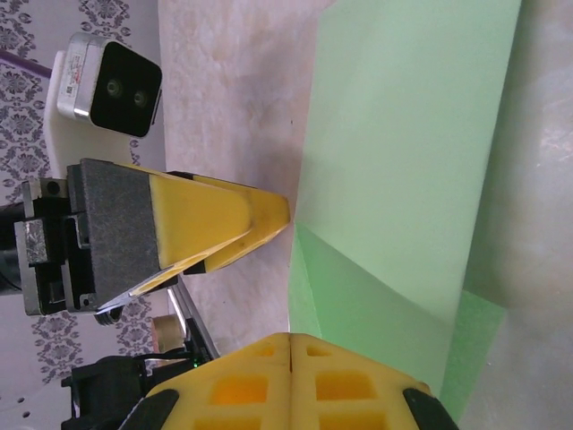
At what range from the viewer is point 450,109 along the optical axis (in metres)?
0.107

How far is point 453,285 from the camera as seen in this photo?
0.111m

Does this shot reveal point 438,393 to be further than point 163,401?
Yes

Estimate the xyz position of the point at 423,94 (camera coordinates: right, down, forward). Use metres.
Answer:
(0.045, -0.041, 0.115)

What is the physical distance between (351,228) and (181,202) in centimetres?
7.2

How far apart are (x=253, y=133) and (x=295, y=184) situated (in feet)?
0.218

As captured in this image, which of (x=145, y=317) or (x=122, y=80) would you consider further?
(x=145, y=317)

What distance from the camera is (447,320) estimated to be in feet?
0.372

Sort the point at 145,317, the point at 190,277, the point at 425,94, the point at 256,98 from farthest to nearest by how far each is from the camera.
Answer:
the point at 145,317, the point at 190,277, the point at 256,98, the point at 425,94

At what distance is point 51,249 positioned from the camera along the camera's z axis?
0.477ft

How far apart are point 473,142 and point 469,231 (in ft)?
0.085

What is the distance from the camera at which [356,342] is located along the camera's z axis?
15.3 centimetres

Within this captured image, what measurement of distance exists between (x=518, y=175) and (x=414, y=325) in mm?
62

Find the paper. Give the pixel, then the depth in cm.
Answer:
(403, 153), 12.5 cm

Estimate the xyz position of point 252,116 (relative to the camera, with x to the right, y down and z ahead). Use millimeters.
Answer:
(-23, -70, 243)

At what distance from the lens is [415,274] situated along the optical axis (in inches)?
4.87

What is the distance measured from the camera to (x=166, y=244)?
0.422 ft

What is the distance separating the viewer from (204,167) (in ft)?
1.216
